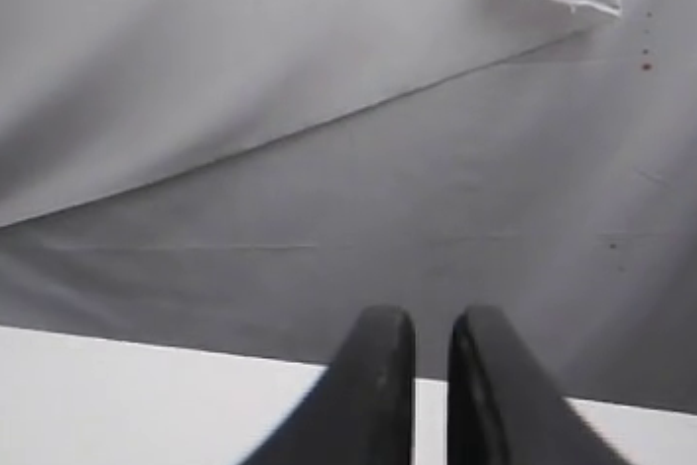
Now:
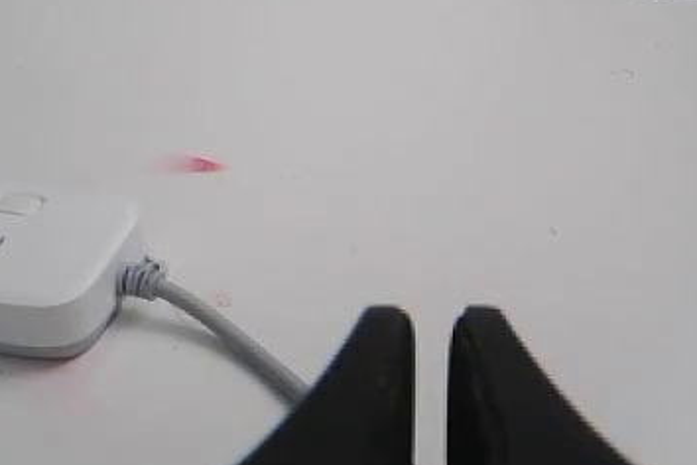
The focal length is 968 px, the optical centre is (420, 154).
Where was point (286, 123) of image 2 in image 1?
out of view
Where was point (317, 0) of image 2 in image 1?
[267, 428]
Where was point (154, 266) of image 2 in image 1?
out of view
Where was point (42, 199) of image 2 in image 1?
out of view
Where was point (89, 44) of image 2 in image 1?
out of view
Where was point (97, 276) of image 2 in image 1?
out of view
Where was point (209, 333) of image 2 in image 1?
out of view
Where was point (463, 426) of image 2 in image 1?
on the gripper
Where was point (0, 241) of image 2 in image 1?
out of view
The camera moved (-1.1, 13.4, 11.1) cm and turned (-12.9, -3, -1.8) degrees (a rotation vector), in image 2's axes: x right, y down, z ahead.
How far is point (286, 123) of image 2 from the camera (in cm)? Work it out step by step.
In image 1: out of view, so can't triangulate
Depth ≈ 51.2 cm
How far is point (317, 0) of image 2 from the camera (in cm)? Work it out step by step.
In image 1: (267, 428)
Lens distortion: small
Corrected for the turn = (267, 428) rotated by (12.9, 3, 1.8) degrees = (319, 198)
Shift in y = 198 − 0 = 198 px
Pixels from centre = 198 − 154 = 44 px
Depth = (focal length × move down − pixels from centre × move ahead) / shift = (968 × 13.4 − 44 × 11.1) / 198 = (12971.2 − 488.4) / 198 = 12482.8 / 198 = 63.0 cm
